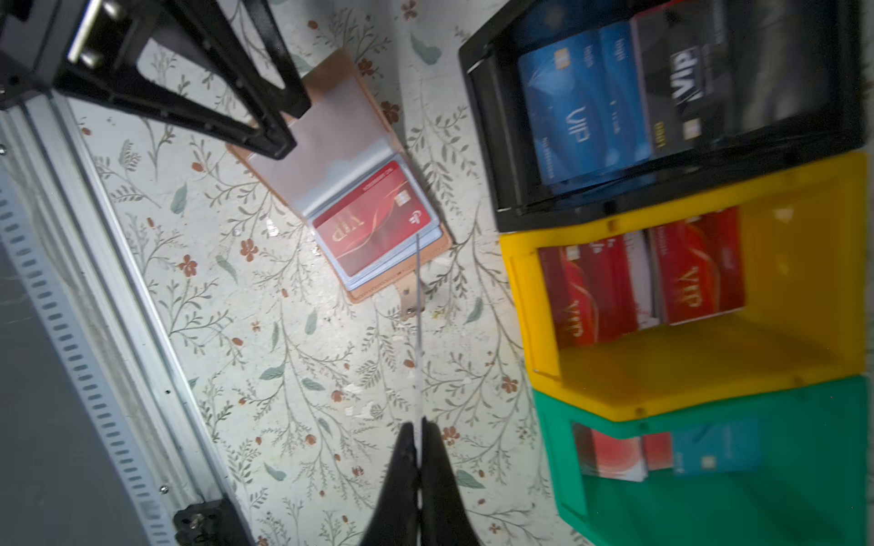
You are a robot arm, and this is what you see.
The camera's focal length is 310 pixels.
Q1. How far into the scene is the red credit card at column 380, row 213, counting from the camera (cm)? Number only.
A1. 25

Q2. Length of the red credit card at column 380, row 213 (longest side) (cm)? Number only.
A2. 9

Q3. Estimate the real-world distance between the green bin at column 760, row 508 and the red credit card at column 380, row 213. (in cm) Number only.
A3. 35

